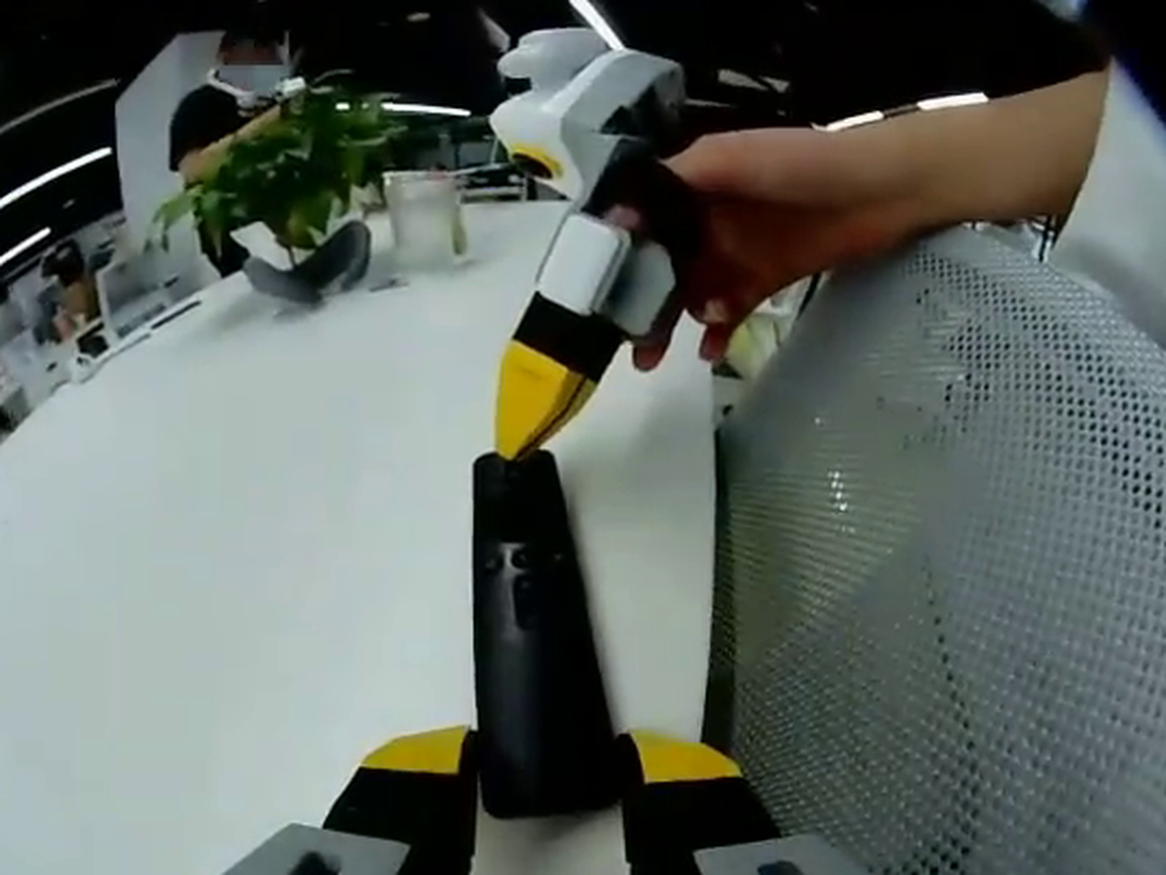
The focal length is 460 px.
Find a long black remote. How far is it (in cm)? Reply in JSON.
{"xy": [539, 687], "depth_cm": 11.7}
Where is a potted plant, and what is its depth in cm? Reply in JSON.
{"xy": [294, 176], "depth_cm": 39.6}
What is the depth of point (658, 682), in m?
0.141
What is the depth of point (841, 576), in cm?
12.8
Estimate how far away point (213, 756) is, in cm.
10.9
